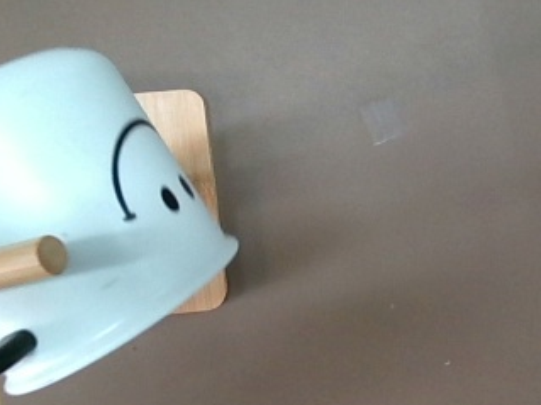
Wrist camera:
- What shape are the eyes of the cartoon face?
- The eyes are small ovals.
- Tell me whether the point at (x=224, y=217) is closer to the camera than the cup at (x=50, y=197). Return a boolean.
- false
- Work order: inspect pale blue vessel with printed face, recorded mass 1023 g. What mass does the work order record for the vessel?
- The work order records a mass of 1023 g.
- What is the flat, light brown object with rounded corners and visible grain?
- A wooden board
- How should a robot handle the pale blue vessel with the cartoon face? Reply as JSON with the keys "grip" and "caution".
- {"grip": "hold it firmly but gently", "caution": "avoid knocking or scratching its glossy surface"}
